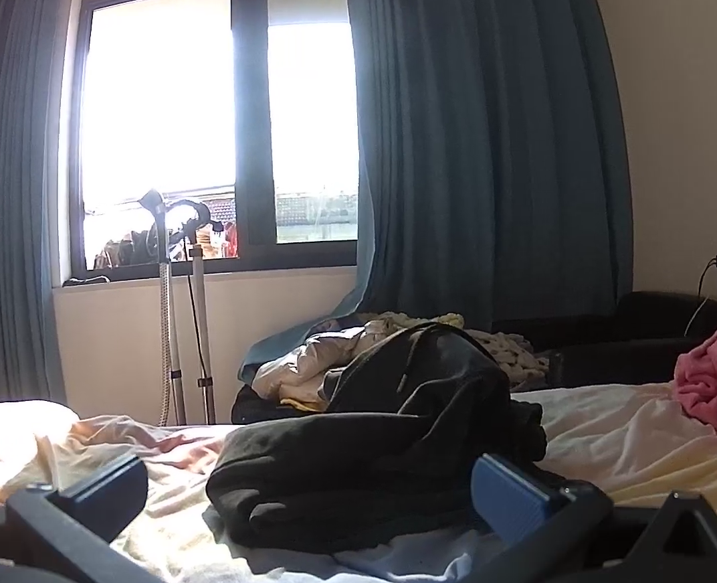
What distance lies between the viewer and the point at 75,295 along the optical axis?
1801mm

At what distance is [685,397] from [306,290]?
144.3 centimetres

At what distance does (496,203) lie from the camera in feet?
6.19

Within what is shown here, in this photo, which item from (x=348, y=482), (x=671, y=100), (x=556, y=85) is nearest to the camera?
(x=348, y=482)

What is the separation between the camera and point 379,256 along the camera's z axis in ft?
5.84

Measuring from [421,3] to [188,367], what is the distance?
5.574 ft

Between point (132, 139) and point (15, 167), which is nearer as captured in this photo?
point (15, 167)

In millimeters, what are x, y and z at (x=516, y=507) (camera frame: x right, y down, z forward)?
(37, 47, 101)

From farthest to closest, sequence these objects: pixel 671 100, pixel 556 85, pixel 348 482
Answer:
pixel 556 85 > pixel 671 100 > pixel 348 482

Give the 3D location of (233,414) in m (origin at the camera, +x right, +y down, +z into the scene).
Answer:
(-0.381, 0.376, 1.468)

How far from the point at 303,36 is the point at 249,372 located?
147.8 centimetres

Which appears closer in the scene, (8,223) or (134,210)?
(8,223)

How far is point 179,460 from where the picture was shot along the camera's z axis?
55.7cm

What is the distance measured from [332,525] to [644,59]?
213.6cm

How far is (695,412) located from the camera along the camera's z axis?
0.64 meters

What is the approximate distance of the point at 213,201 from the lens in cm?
204.5

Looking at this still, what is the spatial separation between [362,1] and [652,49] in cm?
119.7

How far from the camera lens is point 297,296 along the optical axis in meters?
1.90

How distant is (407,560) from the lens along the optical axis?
370 mm

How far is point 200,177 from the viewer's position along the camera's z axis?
6.689 ft

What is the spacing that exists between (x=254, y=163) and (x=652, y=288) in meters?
1.74

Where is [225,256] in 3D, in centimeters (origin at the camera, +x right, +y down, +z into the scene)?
(-54.4, -15.1, 201.0)

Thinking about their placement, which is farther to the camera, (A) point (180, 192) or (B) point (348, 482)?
(A) point (180, 192)
